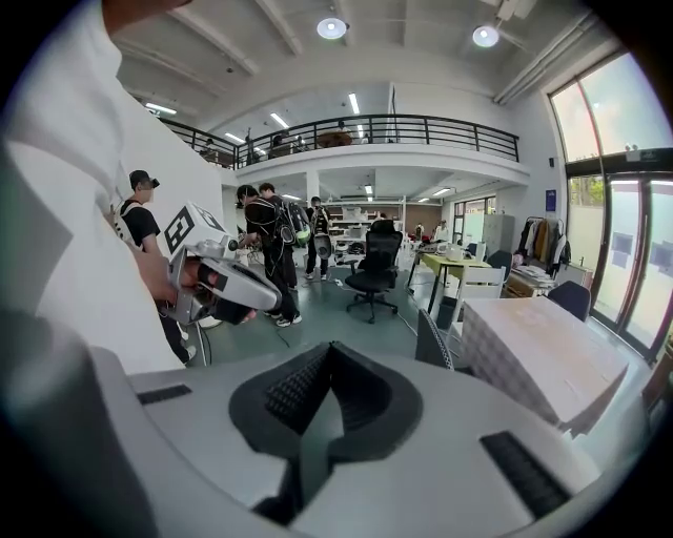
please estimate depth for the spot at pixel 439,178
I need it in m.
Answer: 3.717m
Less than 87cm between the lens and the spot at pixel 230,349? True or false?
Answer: false
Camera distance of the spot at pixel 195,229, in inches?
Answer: 5.8in
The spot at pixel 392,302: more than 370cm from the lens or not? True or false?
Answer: false
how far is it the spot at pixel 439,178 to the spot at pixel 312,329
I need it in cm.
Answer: 497.1cm
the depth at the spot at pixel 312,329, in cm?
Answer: 169.1cm
